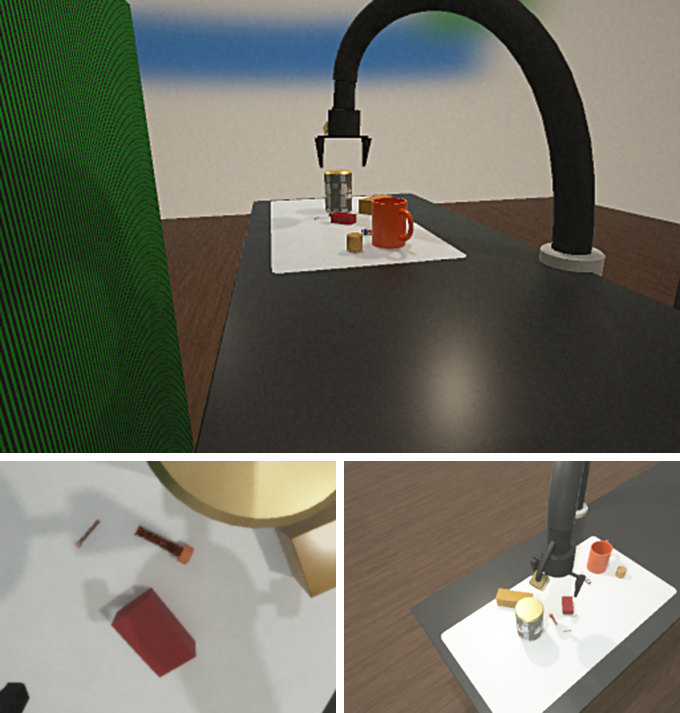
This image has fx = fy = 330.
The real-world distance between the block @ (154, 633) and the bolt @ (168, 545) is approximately two inches.
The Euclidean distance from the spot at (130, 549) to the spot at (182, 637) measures three inches.
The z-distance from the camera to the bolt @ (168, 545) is eight inches.
